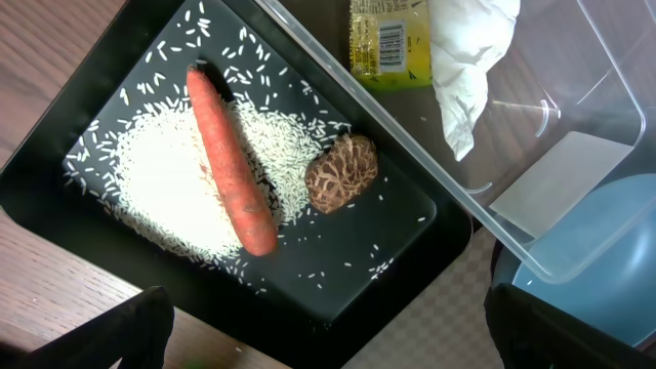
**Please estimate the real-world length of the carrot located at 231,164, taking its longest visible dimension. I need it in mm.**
132mm.

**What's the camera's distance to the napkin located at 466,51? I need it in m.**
0.226m.

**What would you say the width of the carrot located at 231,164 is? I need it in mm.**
22mm.

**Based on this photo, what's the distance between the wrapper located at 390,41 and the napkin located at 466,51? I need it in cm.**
5.8cm.

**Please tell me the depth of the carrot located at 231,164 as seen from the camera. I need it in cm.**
22.2cm.

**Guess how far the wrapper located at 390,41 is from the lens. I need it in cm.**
21.0cm.

